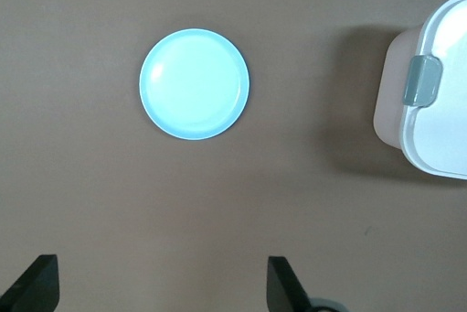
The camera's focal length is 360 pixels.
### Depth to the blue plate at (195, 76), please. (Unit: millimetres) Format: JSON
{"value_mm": 610}

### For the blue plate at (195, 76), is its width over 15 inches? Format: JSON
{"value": false}

